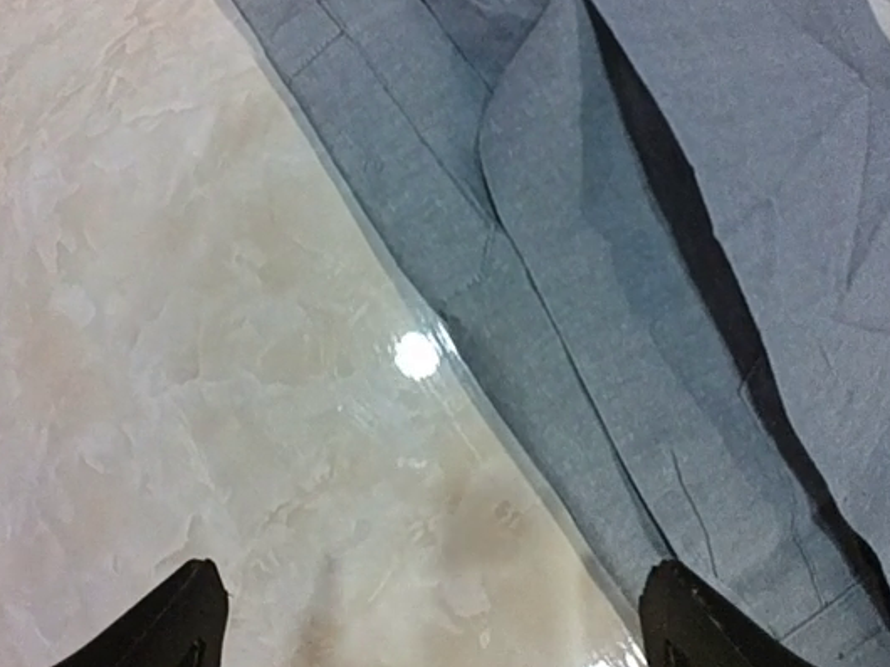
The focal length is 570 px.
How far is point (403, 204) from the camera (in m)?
0.200
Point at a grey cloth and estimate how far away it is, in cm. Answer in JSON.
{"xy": [429, 36], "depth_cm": 21.5}
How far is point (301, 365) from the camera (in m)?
0.193
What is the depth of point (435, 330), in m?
0.194
